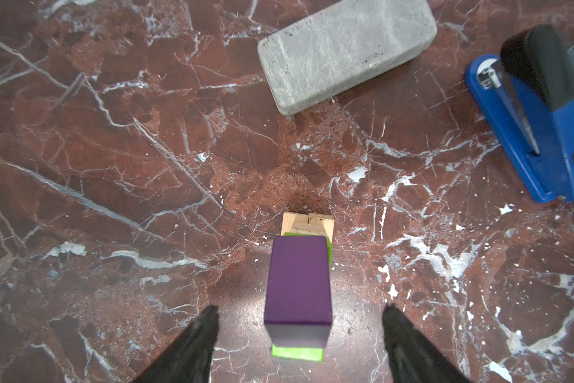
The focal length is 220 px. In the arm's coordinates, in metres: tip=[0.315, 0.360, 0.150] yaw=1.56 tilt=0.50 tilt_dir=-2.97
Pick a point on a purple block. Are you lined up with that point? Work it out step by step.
Purple block: pixel (298, 281)
Spot straight below the gripper: (295, 316)
Offset right in the picture ~ 0.001 m
Offset up in the picture ~ 0.012 m
Picture right, in the arm's axes = (cos(yaw), sin(yaw)) = (cos(1.56), sin(1.56)) = (0.011, 1.000)
Picture up, in the arm's axes = (-sin(yaw), cos(yaw)) = (-1.000, 0.011)
Move = offset right * picture right + offset up * picture up = 0.001 * (0.011, 1.000) + 0.012 * (-1.000, 0.011) = (-0.012, 0.001) m
Goal = tip + move = (0.315, 0.360) + (-0.012, 0.001) = (0.303, 0.361) m
Distance to move = sqrt((-0.012)**2 + 0.001**2) = 0.012 m
Lined up (within 0.02 m)? 0.012 < 0.02, so yes
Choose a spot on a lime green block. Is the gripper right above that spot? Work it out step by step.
Lime green block: pixel (296, 352)
Spot straight below the gripper: (295, 316)
Offset right in the picture ~ -0.002 m
Offset up in the picture ~ -0.032 m
Picture right, in the arm's axes = (cos(yaw), sin(yaw)) = (cos(1.56), sin(1.56)) = (0.011, 1.000)
Picture up, in the arm's axes = (-sin(yaw), cos(yaw)) = (-1.000, 0.011)
Move = offset right * picture right + offset up * picture up = -0.002 * (0.011, 1.000) + (-0.032) * (-1.000, 0.011) = (0.032, -0.002) m
Goal = tip + move = (0.315, 0.360) + (0.032, -0.002) = (0.347, 0.358) m
Distance to move = sqrt(0.032**2 + (-0.002)**2) = 0.032 m
Lined up (within 0.02 m)? 0.032 >= 0.02, so no
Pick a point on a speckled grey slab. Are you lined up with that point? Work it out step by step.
Speckled grey slab: pixel (347, 49)
Spot straight below the gripper: (295, 316)
Offset right in the picture ~ 0.039 m
Offset up in the picture ~ 0.177 m
Picture right, in the arm's axes = (cos(yaw), sin(yaw)) = (cos(1.56), sin(1.56)) = (0.011, 1.000)
Picture up, in the arm's axes = (-sin(yaw), cos(yaw)) = (-1.000, 0.011)
Move = offset right * picture right + offset up * picture up = 0.039 * (0.011, 1.000) + 0.177 * (-1.000, 0.011) = (-0.177, 0.041) m
Goal = tip + move = (0.315, 0.360) + (-0.177, 0.041) = (0.138, 0.401) m
Distance to move = sqrt((-0.177)**2 + 0.041**2) = 0.182 m
Lined up (within 0.02 m)? 0.182 >= 0.02, so no
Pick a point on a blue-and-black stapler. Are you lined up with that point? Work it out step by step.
Blue-and-black stapler: pixel (537, 133)
Spot straight below the gripper: (295, 316)
Offset right in the picture ~ 0.209 m
Offset up in the picture ~ 0.102 m
Picture right, in the arm's axes = (cos(yaw), sin(yaw)) = (cos(1.56), sin(1.56)) = (0.011, 1.000)
Picture up, in the arm's axes = (-sin(yaw), cos(yaw)) = (-1.000, 0.011)
Move = offset right * picture right + offset up * picture up = 0.209 * (0.011, 1.000) + 0.102 * (-1.000, 0.011) = (-0.100, 0.210) m
Goal = tip + move = (0.315, 0.360) + (-0.100, 0.210) = (0.215, 0.570) m
Distance to move = sqrt((-0.100)**2 + 0.210**2) = 0.233 m
Lined up (within 0.02 m)? 0.233 >= 0.02, so no
